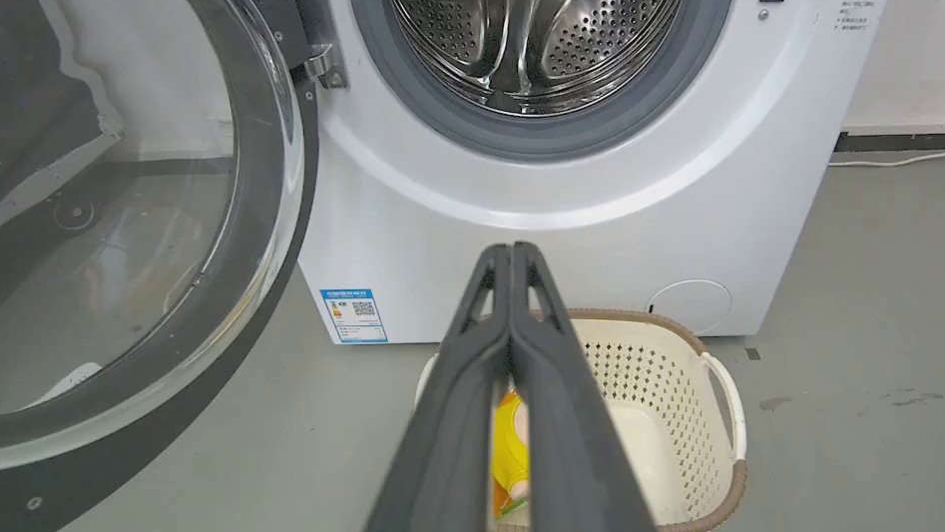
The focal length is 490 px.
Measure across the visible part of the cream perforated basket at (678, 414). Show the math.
Actual size ≈ 22.8 cm
Edge pixels: (636, 312), (722, 522)
Apparent size = sqrt((722 - 636)^2 + (522 - 312)^2) = 227 px
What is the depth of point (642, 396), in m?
0.616
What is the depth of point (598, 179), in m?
0.542
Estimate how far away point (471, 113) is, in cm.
52.4
